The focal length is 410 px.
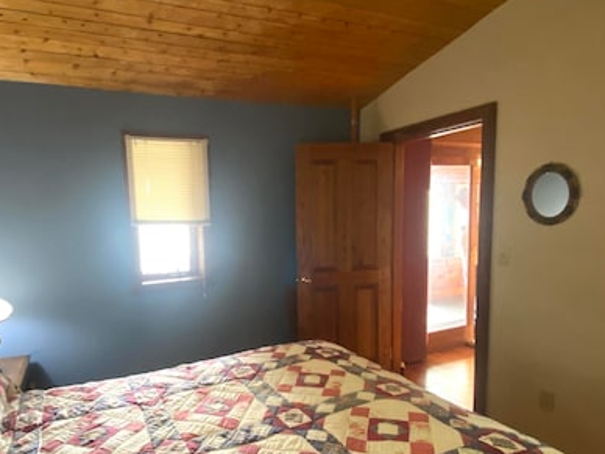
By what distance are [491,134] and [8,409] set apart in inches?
116

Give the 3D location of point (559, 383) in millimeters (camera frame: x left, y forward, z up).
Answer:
(-1412, 2499, -893)

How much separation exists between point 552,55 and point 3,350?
365 cm

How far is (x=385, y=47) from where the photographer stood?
2935 mm

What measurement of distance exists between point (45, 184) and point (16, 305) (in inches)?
31.5

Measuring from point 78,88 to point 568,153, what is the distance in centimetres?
289

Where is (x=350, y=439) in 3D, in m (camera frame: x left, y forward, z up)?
(-0.15, 1.36, -0.71)

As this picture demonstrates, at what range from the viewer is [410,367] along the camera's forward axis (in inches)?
157

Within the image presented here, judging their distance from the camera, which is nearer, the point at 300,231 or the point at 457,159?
the point at 300,231

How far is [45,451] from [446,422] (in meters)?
1.37

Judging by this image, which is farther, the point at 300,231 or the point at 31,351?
the point at 300,231

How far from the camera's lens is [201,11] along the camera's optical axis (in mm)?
2253

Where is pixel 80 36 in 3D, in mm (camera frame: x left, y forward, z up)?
(1229, 2179, 1037)

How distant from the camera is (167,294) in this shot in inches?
115

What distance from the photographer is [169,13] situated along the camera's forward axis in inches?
86.5

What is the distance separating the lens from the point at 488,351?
282 centimetres

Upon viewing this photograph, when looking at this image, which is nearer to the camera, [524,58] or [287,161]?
[524,58]

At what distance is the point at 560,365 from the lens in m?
2.49

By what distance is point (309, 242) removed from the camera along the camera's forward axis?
3.16m

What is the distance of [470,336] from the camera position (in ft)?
15.4

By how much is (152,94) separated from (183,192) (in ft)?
2.31

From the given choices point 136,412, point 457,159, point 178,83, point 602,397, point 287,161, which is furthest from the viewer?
point 457,159

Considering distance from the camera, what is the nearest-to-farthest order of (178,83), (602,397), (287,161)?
(602,397)
(178,83)
(287,161)
